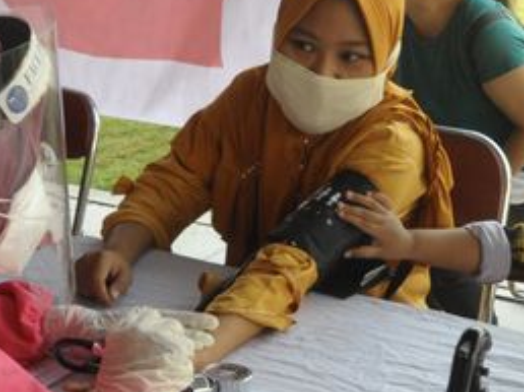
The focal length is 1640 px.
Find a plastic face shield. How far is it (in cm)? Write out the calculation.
Pixel: (39, 133)
Opposite edges: (17, 13), (55, 299)
Size in pixels = sqrt((55 - 17)**2 + (299 - 13)**2) = 289 px
Physical size ~ 27.6 cm
Depth = focal length * physical size / size in pixels = 1640 * 27.6 / 289 = 156.6 cm
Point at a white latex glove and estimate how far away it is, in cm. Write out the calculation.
Pixel: (110, 317)
Opposite edges: (43, 321), (218, 325)
Size in pixels = sqrt((218 - 43)**2 + (325 - 321)**2) = 175 px
Physical size ~ 19.2 cm
Depth = focal length * physical size / size in pixels = 1640 * 19.2 / 175 = 179.9 cm
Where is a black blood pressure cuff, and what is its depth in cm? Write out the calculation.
Pixel: (328, 244)
Opposite edges: (204, 295), (409, 263)
Size in pixels = sqrt((409 - 204)**2 + (295 - 263)**2) = 207 px
Physical size ~ 25.0 cm
Depth = focal length * physical size / size in pixels = 1640 * 25.0 / 207 = 198.1 cm
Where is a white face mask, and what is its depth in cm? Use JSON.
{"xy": [19, 224], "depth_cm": 152.1}
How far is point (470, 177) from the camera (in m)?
2.310
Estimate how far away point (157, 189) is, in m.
2.235
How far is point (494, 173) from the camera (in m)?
2.274
